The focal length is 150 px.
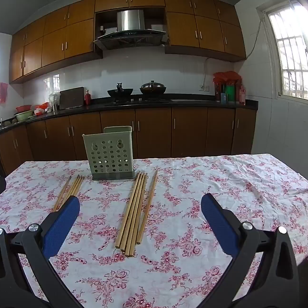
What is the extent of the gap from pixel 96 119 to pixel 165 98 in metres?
0.98

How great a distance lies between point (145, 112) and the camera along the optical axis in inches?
56.95

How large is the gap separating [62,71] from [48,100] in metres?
0.53

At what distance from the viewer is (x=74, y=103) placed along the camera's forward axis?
1772mm

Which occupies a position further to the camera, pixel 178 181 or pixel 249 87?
pixel 249 87

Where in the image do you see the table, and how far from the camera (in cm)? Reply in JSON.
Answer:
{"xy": [248, 189], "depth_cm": 33.9}

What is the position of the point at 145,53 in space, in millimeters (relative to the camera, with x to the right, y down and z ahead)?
(-87, -1371, 1666)

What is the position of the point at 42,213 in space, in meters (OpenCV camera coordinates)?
(-0.260, 0.143, 0.251)

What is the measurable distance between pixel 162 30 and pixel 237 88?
1310 millimetres

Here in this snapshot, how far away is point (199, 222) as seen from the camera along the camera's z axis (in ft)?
0.86

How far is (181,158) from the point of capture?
526mm

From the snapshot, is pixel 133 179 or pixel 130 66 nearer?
pixel 133 179

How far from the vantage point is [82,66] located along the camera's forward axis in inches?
64.87

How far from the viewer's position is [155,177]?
0.41 meters

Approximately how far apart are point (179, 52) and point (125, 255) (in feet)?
6.92

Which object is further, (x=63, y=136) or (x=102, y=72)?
(x=102, y=72)

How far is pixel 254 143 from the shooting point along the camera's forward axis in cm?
161.4

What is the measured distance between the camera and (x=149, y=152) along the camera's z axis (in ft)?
5.30
